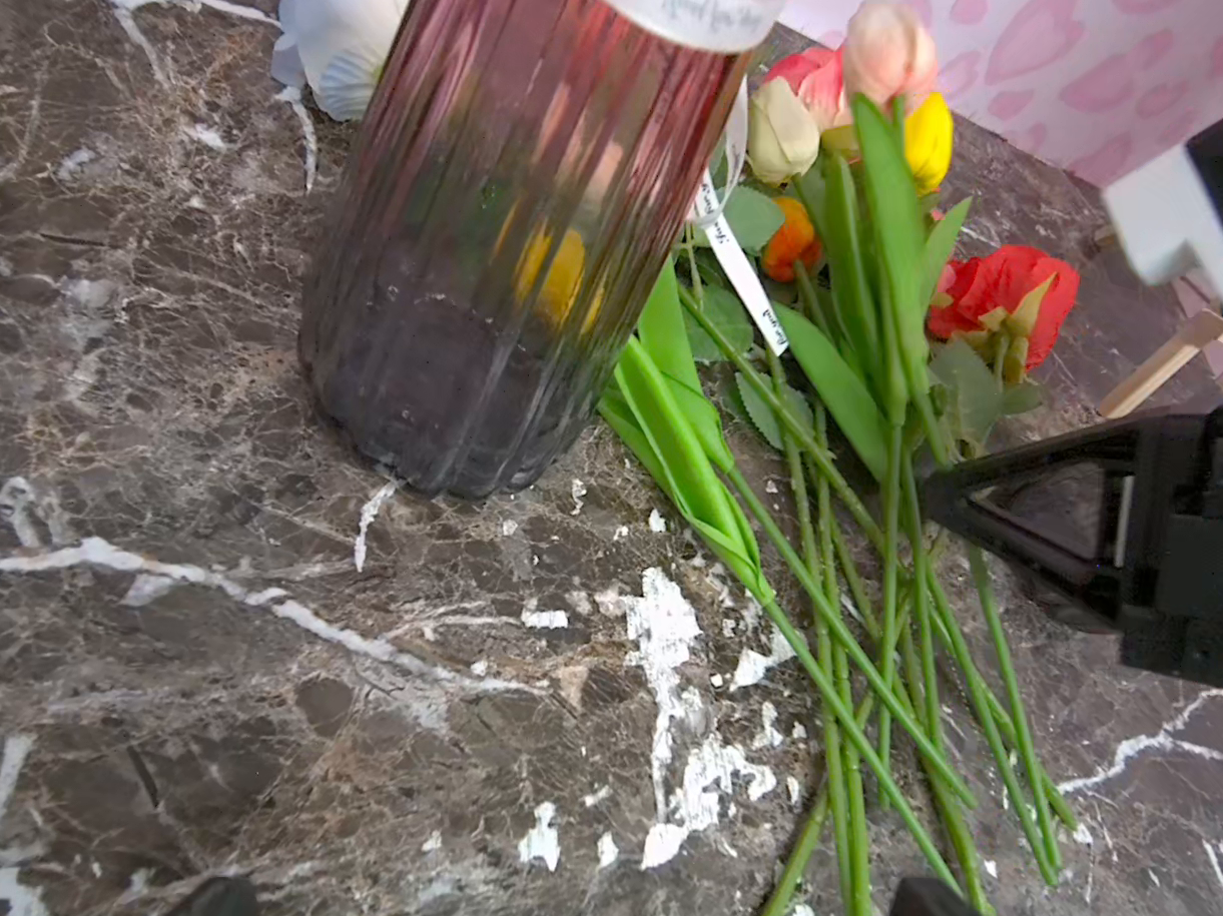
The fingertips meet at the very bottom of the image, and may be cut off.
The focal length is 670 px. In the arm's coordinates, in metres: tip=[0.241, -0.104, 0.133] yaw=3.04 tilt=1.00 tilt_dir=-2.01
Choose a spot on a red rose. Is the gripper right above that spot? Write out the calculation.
Red rose: at (997, 279)
Spot straight below the gripper: (378, 892)
Gap right in the picture ≈ 0.318 m
Gap up in the picture ≈ 0.302 m
Picture right, in the arm's axes = (cos(yaw), sin(yaw)) = (cos(3.04), sin(3.04)) = (-0.995, 0.101)
Picture up, in the arm's axes = (-sin(yaw), cos(yaw)) = (-0.101, -0.995)
Move = gap right × picture right + gap up × picture up = 0.318 × (-0.995, 0.101) + 0.302 × (-0.101, -0.995) = (-0.347, -0.268) m
Target = tip + move = (0.241, -0.104) + (-0.347, -0.268) = (-0.106, -0.372) m
Distance to move = √((-0.347)² + (-0.268)²) = 0.438 m
Lined up (within 0.02 m)? 0.438 ≥ 0.02, so no
